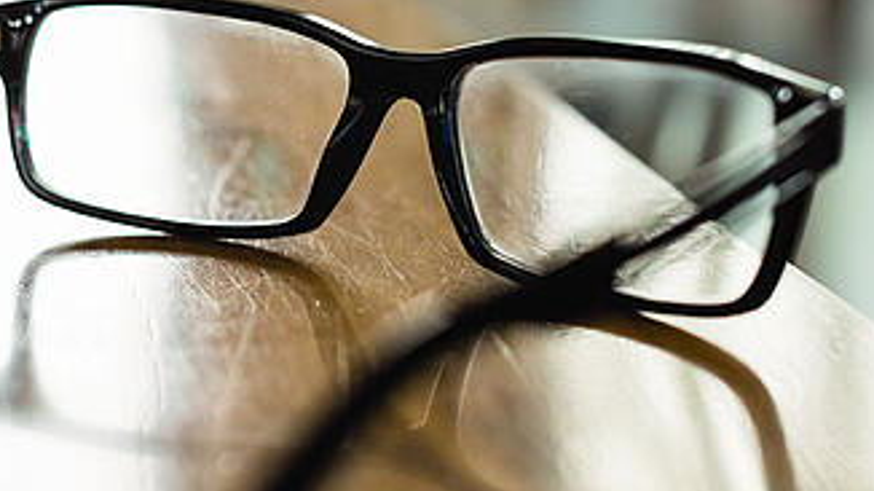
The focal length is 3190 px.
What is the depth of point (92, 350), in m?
0.359
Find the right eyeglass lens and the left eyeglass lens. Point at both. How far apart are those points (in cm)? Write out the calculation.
Right eyeglass lens: at (612, 165), depth ≈ 41.6 cm
Left eyeglass lens: at (180, 114), depth ≈ 45.3 cm
Gap in the image plane ≈ 5.6 cm
Depth gap = 45.3 - 41.6 = 3.7 cm
Total distance = √(gap in the image plane² + depth gap²) = √(5.6² + 3.7²) = 6.7 cm
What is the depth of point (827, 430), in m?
0.331
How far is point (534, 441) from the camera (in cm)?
33.0
